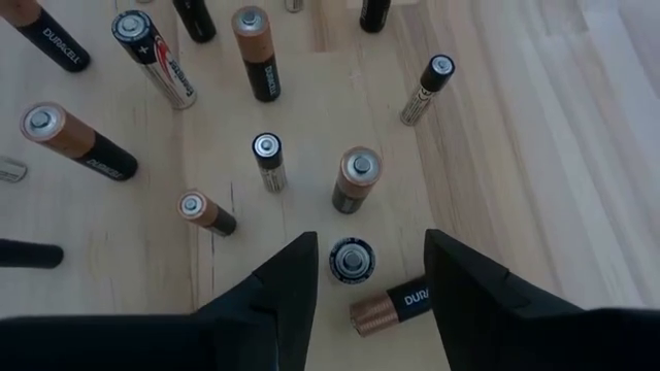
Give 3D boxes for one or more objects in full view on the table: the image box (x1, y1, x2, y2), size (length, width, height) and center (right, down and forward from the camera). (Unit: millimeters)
- copper and black battery: [21, 102, 138, 181]; [15, 13, 49]; [-93, -14, 131] mm
- copper and black battery: [332, 146, 383, 214]; [14, 13, 50]; [9, 1, 132] mm
- copper and black battery: [177, 190, 237, 237]; [11, 9, 43]; [-45, 13, 130] mm
- copper and black battery: [252, 133, 287, 193]; [10, 10, 44]; [-22, -6, 136] mm
- copper and black battery: [111, 10, 197, 109]; [14, 14, 49]; [-71, -49, 143] mm
- copper and black battery: [232, 6, 282, 102]; [14, 13, 49]; [-30, -52, 146] mm
- copper and black battery: [400, 55, 455, 126]; [10, 10, 43]; [41, -40, 149] mm

